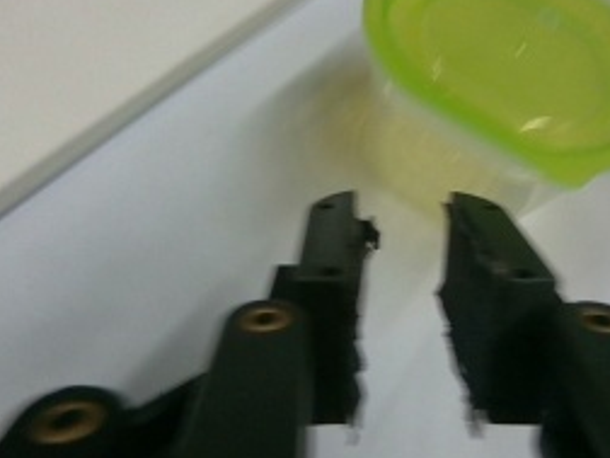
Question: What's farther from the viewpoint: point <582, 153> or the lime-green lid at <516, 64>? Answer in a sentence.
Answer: Comparing how far point <582, 153> and the lime-green lid at <516, 64> are from the camera, the farther is the lime-green lid at <516, 64>.

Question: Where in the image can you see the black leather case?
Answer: I can't answer that: there isn't a black leather case in the photo.

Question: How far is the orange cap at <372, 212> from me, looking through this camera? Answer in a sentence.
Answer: I can't answer that: there isn't an orange cap in the photo.

